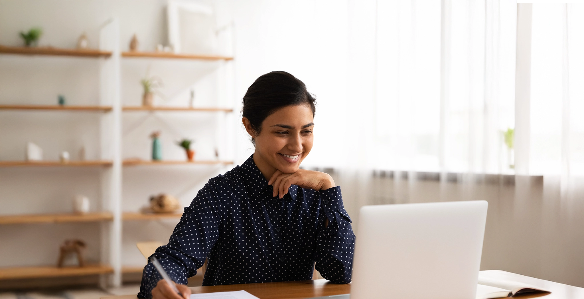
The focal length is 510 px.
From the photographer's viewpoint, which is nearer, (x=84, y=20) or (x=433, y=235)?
(x=433, y=235)

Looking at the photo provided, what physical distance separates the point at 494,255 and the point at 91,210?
3.19 m

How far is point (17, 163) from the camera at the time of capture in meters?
3.70

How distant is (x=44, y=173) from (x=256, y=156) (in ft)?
10.3

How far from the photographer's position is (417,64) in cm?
297

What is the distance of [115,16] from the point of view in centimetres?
426

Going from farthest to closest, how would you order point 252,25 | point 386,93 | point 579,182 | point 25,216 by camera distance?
1. point 252,25
2. point 25,216
3. point 386,93
4. point 579,182

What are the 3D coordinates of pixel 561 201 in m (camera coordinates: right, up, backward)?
(1.11, -0.21, -2.08)

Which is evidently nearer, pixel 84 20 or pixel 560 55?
pixel 560 55

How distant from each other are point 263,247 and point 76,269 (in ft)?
9.36

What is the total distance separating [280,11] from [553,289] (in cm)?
374

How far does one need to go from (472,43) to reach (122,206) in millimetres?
3079

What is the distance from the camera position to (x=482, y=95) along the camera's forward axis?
250 cm

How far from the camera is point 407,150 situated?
3068mm

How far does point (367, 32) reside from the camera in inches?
135

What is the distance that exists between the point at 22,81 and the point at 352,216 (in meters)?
2.80

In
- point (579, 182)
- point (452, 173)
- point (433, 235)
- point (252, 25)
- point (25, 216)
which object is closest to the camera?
point (433, 235)

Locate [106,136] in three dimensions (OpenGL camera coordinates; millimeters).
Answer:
(-1473, 101, -4016)

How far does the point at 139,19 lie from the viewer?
4301 mm

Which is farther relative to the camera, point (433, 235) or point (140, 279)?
point (140, 279)

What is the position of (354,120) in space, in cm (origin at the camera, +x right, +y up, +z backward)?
(44, 21, -358)

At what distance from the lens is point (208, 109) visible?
13.5 ft

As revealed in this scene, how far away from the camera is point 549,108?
84.7 inches
